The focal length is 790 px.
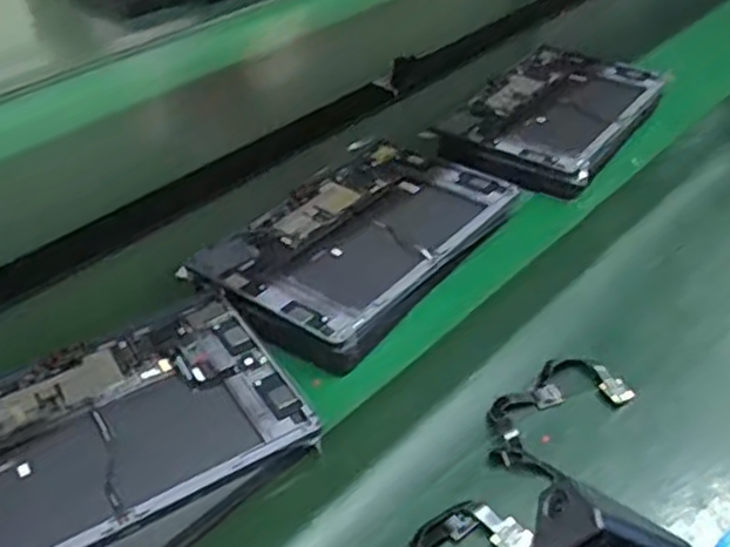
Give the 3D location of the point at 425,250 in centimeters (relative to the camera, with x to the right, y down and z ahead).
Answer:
(5.0, -1.9, 64.1)

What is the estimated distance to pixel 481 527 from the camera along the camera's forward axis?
46.1 cm

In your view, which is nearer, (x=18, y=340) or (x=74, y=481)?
(x=74, y=481)

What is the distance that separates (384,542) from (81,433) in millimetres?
204

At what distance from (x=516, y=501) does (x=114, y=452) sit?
9.81 inches

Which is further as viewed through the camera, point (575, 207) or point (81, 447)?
point (575, 207)

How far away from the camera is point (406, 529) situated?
18.21 inches

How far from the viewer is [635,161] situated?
76.8 centimetres

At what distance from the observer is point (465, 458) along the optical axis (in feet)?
1.656

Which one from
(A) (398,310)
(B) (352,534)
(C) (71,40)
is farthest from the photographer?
(C) (71,40)

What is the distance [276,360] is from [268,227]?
15.6 cm

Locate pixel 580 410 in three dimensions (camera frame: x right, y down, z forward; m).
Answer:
(0.149, 0.094, 0.533)

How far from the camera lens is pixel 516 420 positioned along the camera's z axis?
52.6 centimetres

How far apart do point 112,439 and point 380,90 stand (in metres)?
0.549

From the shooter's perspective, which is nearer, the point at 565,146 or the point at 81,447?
the point at 81,447

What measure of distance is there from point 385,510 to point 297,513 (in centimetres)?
5.2

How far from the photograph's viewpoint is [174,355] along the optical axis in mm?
563

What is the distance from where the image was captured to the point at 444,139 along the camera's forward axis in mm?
765

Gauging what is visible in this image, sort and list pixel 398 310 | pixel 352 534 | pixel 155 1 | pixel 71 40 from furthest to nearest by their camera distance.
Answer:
1. pixel 71 40
2. pixel 155 1
3. pixel 398 310
4. pixel 352 534

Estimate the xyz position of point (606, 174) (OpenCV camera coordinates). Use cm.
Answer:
(23.5, -9.6, 75.4)

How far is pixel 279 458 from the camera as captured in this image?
0.488 metres

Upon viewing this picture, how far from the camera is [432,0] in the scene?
179.5cm

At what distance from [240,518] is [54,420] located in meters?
0.145
